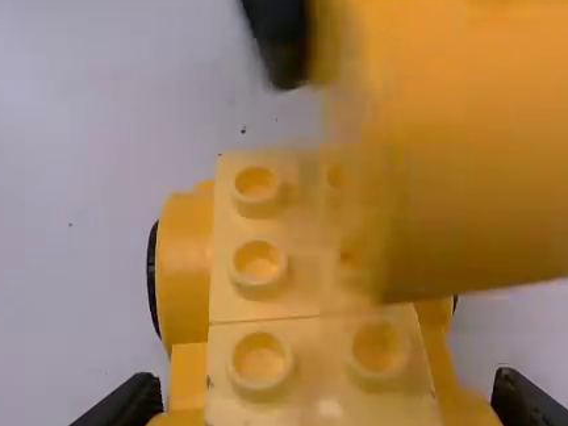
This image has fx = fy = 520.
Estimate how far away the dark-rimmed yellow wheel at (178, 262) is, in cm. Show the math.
Actual span: about 2.6 cm
Endpoints: (175, 344), (181, 194)
Span in pixels = sqrt((181 - 175)^2 + (344 - 194)^2) = 150 px
Depth = focal length * actual span / span in pixels = 520 * 2.6 / 150 = 9.0 cm
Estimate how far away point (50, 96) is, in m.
0.169
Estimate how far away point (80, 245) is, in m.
0.132
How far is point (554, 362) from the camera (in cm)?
11.4
